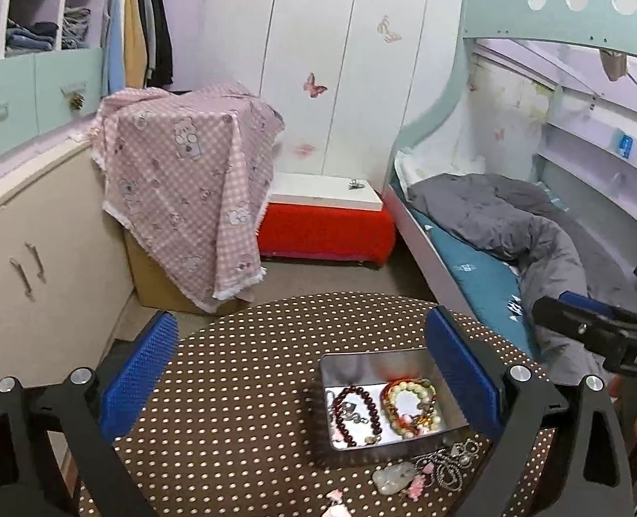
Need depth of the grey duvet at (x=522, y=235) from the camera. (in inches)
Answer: About 39.5 in
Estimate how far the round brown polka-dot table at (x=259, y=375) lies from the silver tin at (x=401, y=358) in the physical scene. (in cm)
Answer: About 14.6 cm
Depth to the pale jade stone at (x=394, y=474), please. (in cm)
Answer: About 22.4 cm
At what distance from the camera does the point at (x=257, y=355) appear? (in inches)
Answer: About 12.7 in
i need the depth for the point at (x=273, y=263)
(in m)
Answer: About 1.566 m
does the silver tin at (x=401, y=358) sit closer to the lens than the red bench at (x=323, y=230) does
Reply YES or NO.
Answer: YES
